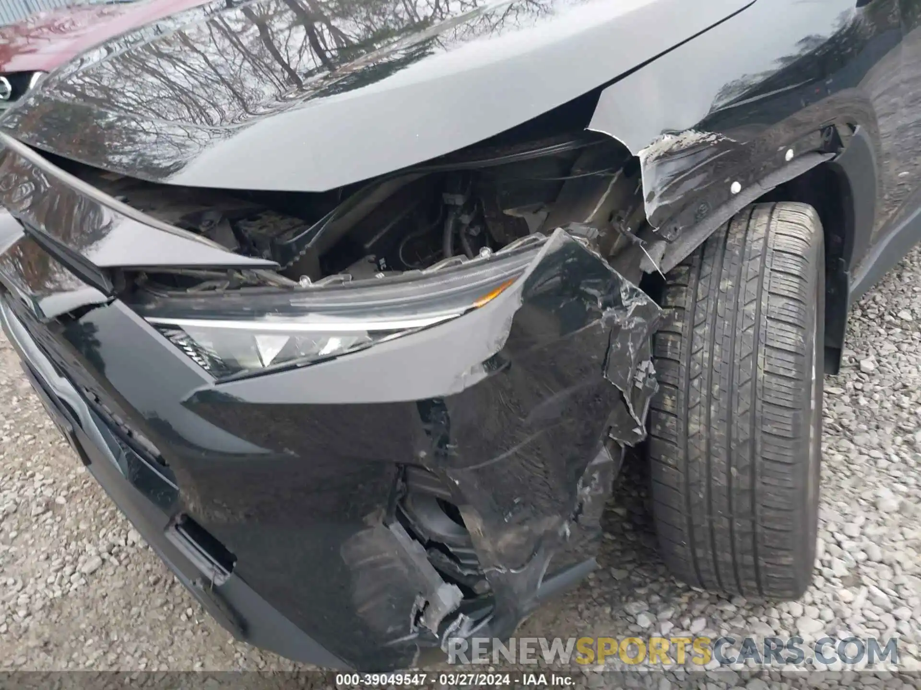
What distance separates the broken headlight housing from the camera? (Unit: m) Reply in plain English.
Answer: Close to 1.24 metres.
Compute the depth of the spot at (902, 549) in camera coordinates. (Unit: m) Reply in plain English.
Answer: Its depth is about 1.86 metres.
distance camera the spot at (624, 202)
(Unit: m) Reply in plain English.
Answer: 1.40 metres or so.
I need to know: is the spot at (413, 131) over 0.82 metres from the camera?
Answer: yes
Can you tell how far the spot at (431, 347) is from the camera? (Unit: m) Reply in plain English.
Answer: It's roughly 1.17 metres from the lens.
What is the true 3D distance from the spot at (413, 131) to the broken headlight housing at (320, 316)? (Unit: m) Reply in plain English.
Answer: It's about 0.30 metres.
